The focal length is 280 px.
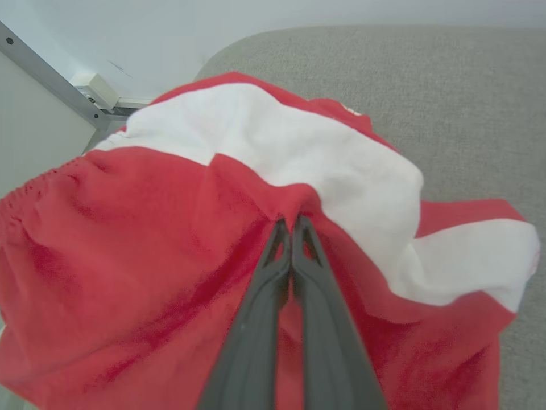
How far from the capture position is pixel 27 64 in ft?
1.947

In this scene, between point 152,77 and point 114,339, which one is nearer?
point 114,339

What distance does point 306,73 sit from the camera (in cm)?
25.9

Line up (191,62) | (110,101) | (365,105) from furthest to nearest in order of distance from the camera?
(110,101), (191,62), (365,105)

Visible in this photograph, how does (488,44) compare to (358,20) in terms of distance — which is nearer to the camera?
(488,44)

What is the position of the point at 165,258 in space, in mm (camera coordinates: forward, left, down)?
(136, 52, 26)

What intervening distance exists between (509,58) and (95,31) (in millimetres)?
652

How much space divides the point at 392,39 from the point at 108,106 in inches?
28.99

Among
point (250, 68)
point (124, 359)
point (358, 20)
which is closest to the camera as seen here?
point (124, 359)

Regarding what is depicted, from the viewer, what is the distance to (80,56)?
0.607m

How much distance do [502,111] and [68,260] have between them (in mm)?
281

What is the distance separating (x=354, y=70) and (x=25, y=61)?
71.5 centimetres

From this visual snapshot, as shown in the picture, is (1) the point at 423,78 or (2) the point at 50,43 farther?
(2) the point at 50,43

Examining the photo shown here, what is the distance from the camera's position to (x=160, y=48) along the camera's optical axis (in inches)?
20.85

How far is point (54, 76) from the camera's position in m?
0.650

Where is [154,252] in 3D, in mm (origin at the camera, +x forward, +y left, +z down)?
(138, 59, 24)

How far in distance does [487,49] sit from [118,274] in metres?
0.316

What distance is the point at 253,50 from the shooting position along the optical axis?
0.316 metres

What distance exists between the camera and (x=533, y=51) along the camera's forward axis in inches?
8.23

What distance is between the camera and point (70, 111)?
0.695 metres

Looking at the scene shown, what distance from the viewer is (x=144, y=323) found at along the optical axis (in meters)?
0.127

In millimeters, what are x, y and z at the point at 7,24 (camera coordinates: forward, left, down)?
(570, 550, -373)

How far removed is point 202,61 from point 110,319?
0.518m
